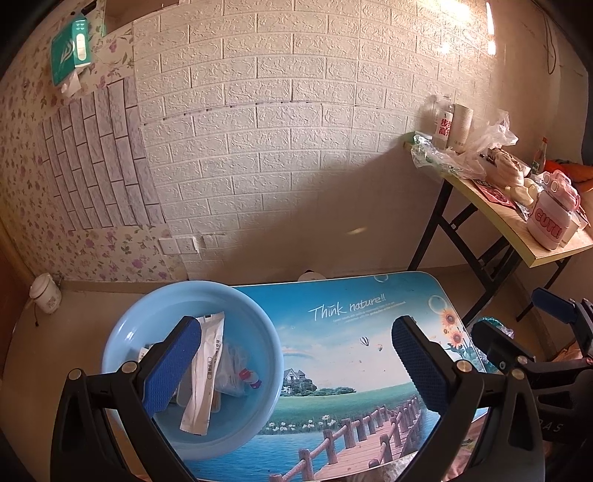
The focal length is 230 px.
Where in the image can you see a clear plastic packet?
[234,376]

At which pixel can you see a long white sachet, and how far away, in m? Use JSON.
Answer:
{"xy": [206, 367], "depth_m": 0.252}

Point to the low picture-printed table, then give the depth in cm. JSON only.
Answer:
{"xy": [363, 334], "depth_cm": 36.4}

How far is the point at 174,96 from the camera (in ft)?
1.637

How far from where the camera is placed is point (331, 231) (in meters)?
0.909

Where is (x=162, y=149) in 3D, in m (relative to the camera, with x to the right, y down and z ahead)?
(-0.443, -0.340, 0.608)

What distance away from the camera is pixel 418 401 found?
10.24 inches

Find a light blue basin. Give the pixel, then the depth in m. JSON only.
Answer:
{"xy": [237, 308], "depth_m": 0.307}

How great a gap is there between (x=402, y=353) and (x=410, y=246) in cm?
104.8

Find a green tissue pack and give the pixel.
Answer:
(70, 50)

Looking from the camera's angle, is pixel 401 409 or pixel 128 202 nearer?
pixel 401 409

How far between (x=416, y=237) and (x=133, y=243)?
131.9 cm

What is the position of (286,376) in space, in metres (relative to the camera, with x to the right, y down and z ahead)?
(-0.014, 0.188, 0.308)

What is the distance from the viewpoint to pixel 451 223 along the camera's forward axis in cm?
67.6

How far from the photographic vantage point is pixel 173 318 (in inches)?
12.53

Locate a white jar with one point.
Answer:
(45,299)

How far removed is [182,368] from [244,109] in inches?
27.02

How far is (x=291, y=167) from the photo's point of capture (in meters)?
0.718

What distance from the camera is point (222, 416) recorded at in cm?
24.8

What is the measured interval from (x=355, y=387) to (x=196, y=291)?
28.2cm

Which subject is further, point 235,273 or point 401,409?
point 235,273

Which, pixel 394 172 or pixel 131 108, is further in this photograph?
pixel 394 172

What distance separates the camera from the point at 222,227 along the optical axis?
2.789ft
